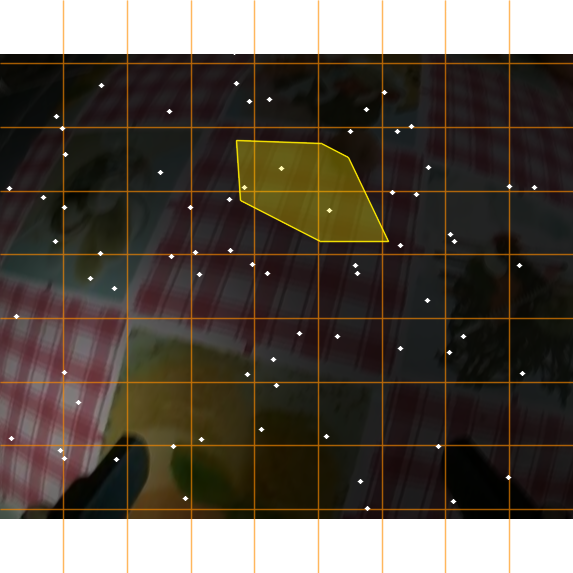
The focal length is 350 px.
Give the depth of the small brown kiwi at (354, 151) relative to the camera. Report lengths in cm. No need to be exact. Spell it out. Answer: Sixteen centimetres
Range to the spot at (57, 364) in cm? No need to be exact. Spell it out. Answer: Fifteen centimetres
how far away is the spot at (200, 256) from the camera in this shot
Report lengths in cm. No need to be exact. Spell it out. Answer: Seventeen centimetres
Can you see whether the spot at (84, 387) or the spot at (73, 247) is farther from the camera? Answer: The spot at (73, 247)
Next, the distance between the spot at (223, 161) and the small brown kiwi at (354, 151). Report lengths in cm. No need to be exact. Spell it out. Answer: Seven centimetres
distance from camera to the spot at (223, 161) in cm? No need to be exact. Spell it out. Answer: Nineteen centimetres
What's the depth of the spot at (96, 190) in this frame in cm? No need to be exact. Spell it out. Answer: Nineteen centimetres
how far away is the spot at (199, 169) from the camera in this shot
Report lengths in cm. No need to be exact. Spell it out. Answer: Nineteen centimetres
